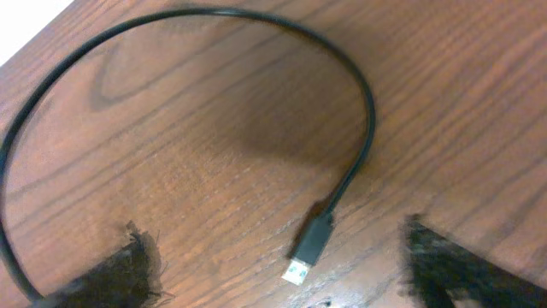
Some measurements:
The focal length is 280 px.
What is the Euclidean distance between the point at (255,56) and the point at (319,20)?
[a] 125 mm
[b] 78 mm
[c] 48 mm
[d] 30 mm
c
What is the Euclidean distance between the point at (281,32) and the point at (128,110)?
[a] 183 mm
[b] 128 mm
b
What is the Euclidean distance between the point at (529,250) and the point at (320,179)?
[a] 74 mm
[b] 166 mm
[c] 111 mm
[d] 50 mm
c
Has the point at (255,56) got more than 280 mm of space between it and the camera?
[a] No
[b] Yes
a
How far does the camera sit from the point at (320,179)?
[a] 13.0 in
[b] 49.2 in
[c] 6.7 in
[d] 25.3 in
c
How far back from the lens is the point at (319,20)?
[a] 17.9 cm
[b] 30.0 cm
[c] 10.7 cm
a
